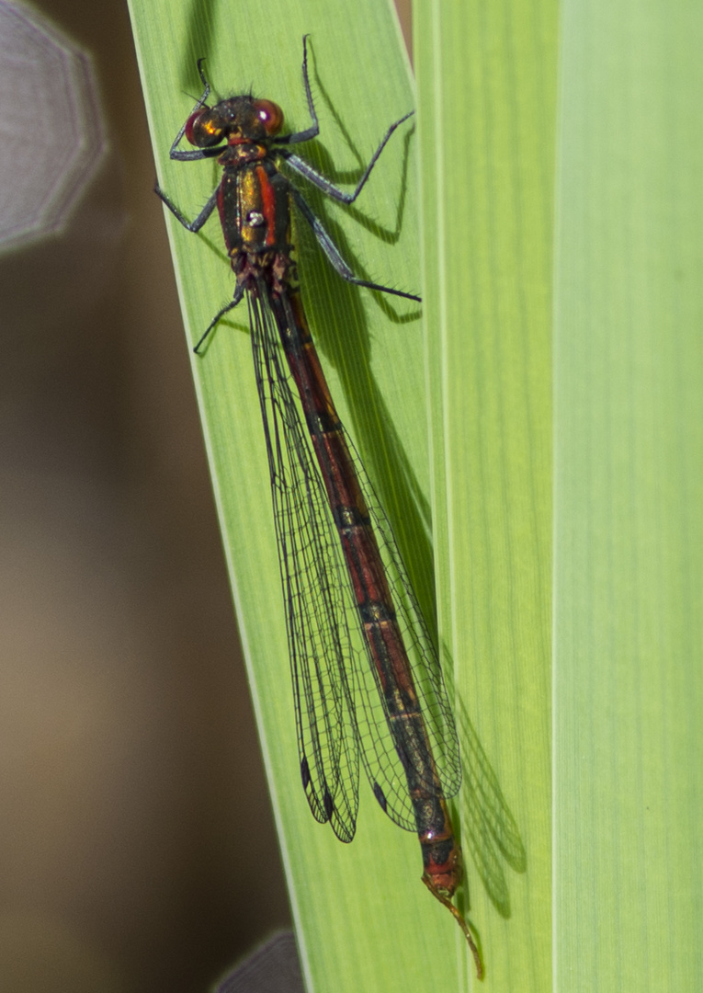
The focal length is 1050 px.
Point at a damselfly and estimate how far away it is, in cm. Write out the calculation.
Pixel: (330, 517)
Endpoints: (198, 64), (476, 961)
Apparent size = √((476 − 198)² + (961 − 64)²) = 939 px
True size ≈ 3.9 cm
Depth = focal length × true size / apparent size = 1050 × 3.9 / 939 = 4.4 cm
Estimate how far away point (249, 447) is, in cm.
4.2
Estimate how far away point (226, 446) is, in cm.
4.2
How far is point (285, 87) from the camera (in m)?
0.041
